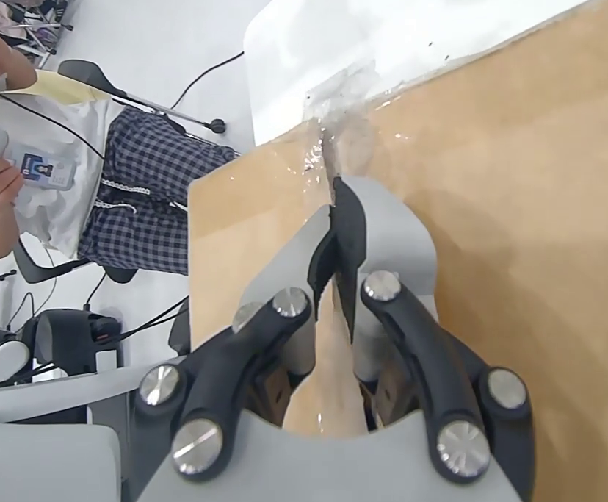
How far is the surface at 322,221 to the surface at 407,248, in cm?
3.2
How far is the surface at 486,110 to the surface at 478,123, in cm?
0.6
How far is the surface at 161,140 to the surface at 469,40, in cm?
72.0
Is it the surface at 478,123 or the surface at 407,248 that's farther from the camera?
surface at 478,123
Where along the depth axis is the surface at 161,140, counting from the camera, in cm?
80.0
